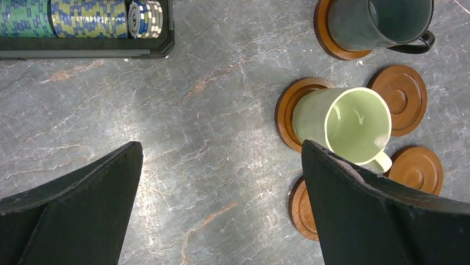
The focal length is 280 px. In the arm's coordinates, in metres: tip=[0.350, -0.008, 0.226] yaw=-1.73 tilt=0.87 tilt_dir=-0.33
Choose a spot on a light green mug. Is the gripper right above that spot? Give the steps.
Light green mug: pixel (340, 115)
Where the gripper would land: (188, 122)
Offset right in the image ≈ 0.207 m
Offset up in the image ≈ 0.006 m
Image right, in the arm's axes = (cos(yaw), sin(yaw)) = (cos(-1.73), sin(-1.73)) = (-0.159, -0.987)
Image up, in the arm's axes = (-sin(yaw), cos(yaw)) = (0.987, -0.159)
Move = offset right * image right + offset up * image up = 0.207 * (-0.159, -0.987) + 0.006 * (0.987, -0.159) = (-0.027, -0.205) m
New position = tip + move = (0.350, -0.008) + (-0.027, -0.205) = (0.323, -0.213) m
Distance to move = sqrt((-0.027)^2 + (-0.205)^2) = 0.207 m
Lined up (within 0.02 m)? 0.207 >= 0.02, so no
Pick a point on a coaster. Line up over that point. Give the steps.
Coaster: pixel (397, 82)
Where the gripper would land: (188, 122)
Offset right in the image ≈ 0.317 m
Offset up in the image ≈ 0.054 m
Image right, in the arm's axes = (cos(yaw), sin(yaw)) = (cos(-1.73), sin(-1.73)) = (-0.159, -0.987)
Image up, in the arm's axes = (-sin(yaw), cos(yaw)) = (0.987, -0.159)
Move = offset right * image right + offset up * image up = 0.317 * (-0.159, -0.987) + 0.054 * (0.987, -0.159) = (0.003, -0.321) m
New position = tip + move = (0.350, -0.008) + (0.003, -0.321) = (0.353, -0.329) m
Distance to move = sqrt(0.003^2 + (-0.321)^2) = 0.321 m
Lined up before moving (within 0.02 m)? 0.321 >= 0.02, so no
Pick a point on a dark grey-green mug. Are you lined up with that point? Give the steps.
Dark grey-green mug: pixel (380, 13)
Where the gripper would land: (188, 122)
Offset right in the image ≈ 0.265 m
Offset up in the image ≈ 0.148 m
Image right, in the arm's axes = (cos(yaw), sin(yaw)) = (cos(-1.73), sin(-1.73)) = (-0.159, -0.987)
Image up, in the arm's axes = (-sin(yaw), cos(yaw)) = (0.987, -0.159)
Move = offset right * image right + offset up * image up = 0.265 * (-0.159, -0.987) + 0.148 * (0.987, -0.159) = (0.104, -0.285) m
New position = tip + move = (0.350, -0.008) + (0.104, -0.285) = (0.454, -0.293) m
Distance to move = sqrt(0.104^2 + (-0.285)^2) = 0.303 m
Lined up (within 0.02 m)? 0.303 >= 0.02, so no
